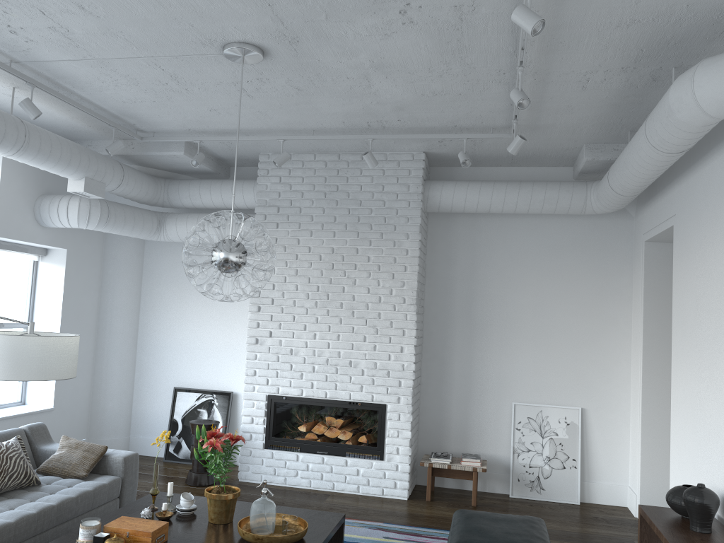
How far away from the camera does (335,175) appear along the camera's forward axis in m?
6.10

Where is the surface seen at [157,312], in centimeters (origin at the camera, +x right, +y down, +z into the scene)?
(-229, 46, 700)

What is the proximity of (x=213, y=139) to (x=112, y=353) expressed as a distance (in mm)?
2764

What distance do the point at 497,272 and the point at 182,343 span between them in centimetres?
349

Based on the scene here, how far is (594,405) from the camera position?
598 centimetres

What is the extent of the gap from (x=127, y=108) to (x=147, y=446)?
372 cm

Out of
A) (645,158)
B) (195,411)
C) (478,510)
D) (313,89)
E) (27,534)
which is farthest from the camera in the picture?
(195,411)

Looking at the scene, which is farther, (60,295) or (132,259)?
(132,259)

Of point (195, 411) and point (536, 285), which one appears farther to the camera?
point (195, 411)

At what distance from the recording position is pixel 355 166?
19.8 feet

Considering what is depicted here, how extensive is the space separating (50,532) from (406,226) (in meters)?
3.71

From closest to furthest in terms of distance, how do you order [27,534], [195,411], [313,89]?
[27,534], [313,89], [195,411]

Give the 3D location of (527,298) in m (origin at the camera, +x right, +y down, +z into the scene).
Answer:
(1.64, 0.27, 6.19)

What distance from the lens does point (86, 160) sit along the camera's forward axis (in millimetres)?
5370

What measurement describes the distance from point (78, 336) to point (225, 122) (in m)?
2.83

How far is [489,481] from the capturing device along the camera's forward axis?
611 centimetres

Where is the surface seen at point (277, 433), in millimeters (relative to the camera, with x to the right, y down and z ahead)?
(-808, 1553, 6000)

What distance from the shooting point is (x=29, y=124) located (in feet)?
15.7

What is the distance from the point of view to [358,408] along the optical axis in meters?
5.85

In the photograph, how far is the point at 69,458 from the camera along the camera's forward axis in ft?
14.7

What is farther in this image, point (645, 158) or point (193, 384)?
point (193, 384)

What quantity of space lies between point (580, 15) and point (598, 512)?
4.33 meters

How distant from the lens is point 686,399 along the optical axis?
423cm
